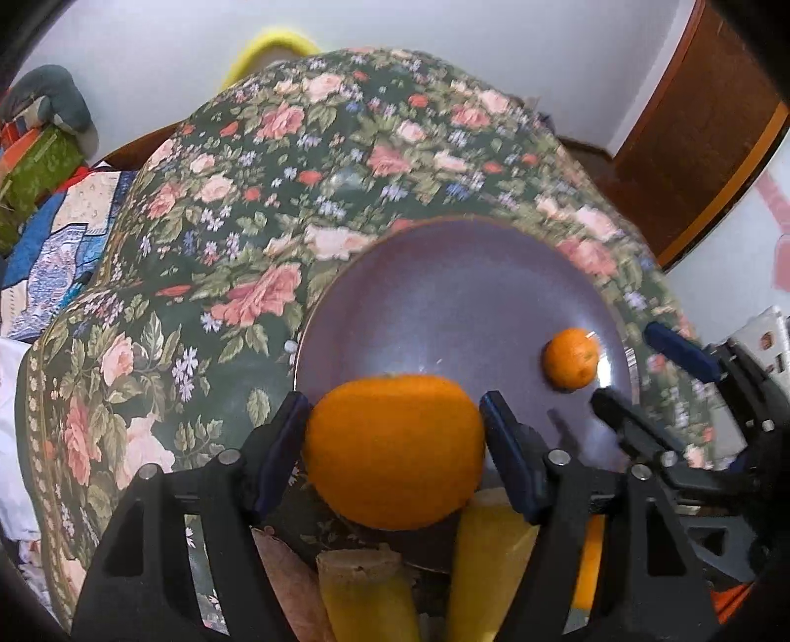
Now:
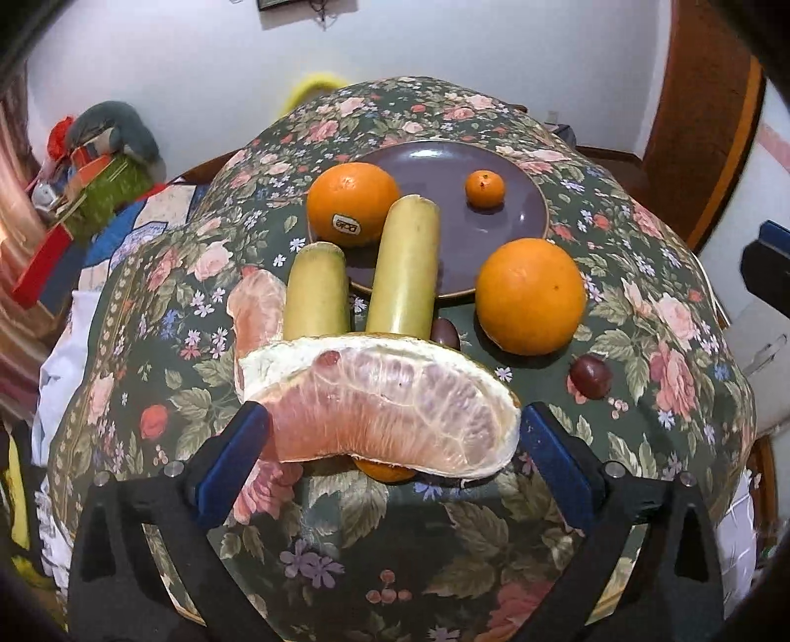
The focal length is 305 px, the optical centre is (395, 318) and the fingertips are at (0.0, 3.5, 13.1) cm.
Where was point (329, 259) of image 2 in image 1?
[387, 601]
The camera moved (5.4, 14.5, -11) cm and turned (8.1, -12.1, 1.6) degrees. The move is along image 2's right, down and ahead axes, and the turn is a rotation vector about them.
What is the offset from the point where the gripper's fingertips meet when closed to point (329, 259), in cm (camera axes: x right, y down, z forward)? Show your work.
Match in image 1: (387, 601)
Lens distortion: too large to triangulate
Depth ≈ 17.0 cm
Right of the camera ≈ -3.8 cm
Down from the camera ≈ -3.4 cm
Offset = (right, down, depth) − fingertips = (-3.8, -3.4, 17.0) − (0.0, 3.5, 13.1) = (-3.8, -6.9, 3.9) cm
Is that point where the fingertips would close? no
